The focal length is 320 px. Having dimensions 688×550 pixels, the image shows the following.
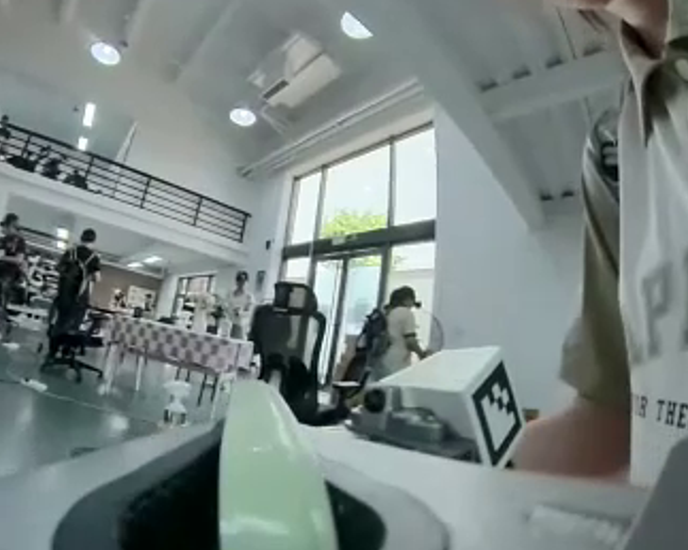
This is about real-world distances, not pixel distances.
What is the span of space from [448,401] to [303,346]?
1596 mm

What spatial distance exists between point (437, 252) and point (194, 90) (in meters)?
5.469

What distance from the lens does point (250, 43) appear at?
452.2cm

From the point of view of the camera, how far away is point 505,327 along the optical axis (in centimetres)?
348.1

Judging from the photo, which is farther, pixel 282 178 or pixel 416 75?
pixel 282 178

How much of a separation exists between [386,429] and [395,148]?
555.1cm

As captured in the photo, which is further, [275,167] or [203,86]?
[275,167]

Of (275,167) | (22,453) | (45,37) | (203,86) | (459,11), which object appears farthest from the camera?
(275,167)

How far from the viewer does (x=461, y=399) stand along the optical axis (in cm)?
18.8

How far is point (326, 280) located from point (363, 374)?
304.1 centimetres

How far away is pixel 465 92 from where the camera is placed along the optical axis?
5.830 feet

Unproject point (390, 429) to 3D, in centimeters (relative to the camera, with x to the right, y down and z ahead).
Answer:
(3.4, 10.0, 21.1)

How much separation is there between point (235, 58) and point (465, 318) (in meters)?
5.425

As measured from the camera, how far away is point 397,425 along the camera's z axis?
0.209 meters

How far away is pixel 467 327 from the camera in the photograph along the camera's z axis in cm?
373.2

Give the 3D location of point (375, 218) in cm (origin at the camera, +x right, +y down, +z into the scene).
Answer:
(52.4, -89.0, 526.9)

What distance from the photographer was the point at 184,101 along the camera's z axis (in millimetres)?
5371

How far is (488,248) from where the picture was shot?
3762 millimetres

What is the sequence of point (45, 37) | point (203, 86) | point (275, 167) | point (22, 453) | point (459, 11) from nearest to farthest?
point (22, 453) < point (459, 11) < point (45, 37) < point (203, 86) < point (275, 167)

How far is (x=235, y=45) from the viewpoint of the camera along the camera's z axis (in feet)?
14.932

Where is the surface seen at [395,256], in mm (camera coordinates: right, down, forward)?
(750, -260, 4905)

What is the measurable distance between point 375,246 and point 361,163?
5.413 feet

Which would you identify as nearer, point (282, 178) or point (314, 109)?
point (314, 109)
